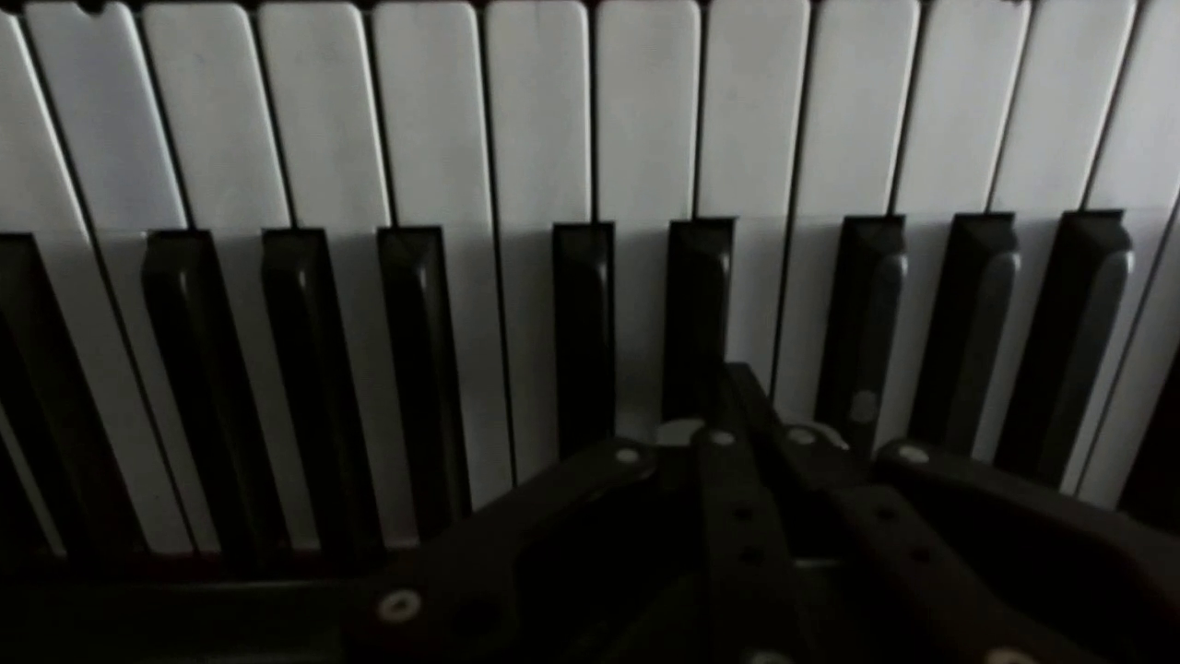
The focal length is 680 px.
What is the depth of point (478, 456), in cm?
18.8
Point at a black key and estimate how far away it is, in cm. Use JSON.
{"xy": [701, 295], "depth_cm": 16.2}
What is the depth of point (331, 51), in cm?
14.5
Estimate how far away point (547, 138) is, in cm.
15.3
